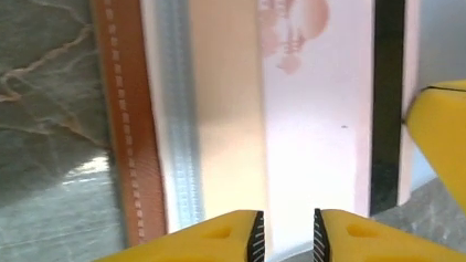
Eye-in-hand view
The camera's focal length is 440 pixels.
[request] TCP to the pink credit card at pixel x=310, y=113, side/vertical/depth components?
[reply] right: 6 mm / up: 7 mm / forward: 36 mm
